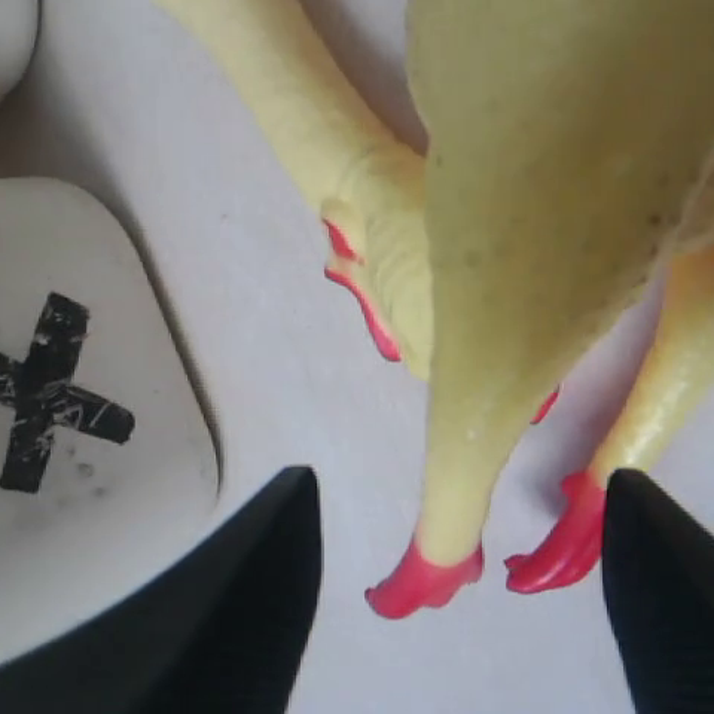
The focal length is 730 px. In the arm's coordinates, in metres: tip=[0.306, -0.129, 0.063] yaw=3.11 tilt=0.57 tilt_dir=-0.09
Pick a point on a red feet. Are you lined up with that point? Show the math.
Red feet: pixel (420, 583)
Spot straight below the gripper: (512, 476)
Offset right in the picture: about -0.020 m
Offset up in the picture: about -0.032 m
Picture right, in the arm's axes = (cos(yaw), sin(yaw)) = (cos(3.11), sin(3.11)) = (-1.000, 0.032)
Picture up, in the arm's axes = (-sin(yaw), cos(yaw)) = (-0.032, -1.000)
Move = offset right * picture right + offset up * picture up = -0.020 * (-1.000, 0.032) + (-0.032) * (-0.032, -1.000) = (0.021, 0.031) m
Target = tip + move = (0.306, -0.129) + (0.021, 0.031) = (0.327, -0.098) m
Length of the move = sqrt(0.021^2 + 0.031^2) = 0.037 m
Lined up (within 0.02 m)? 0.037 >= 0.02, so no
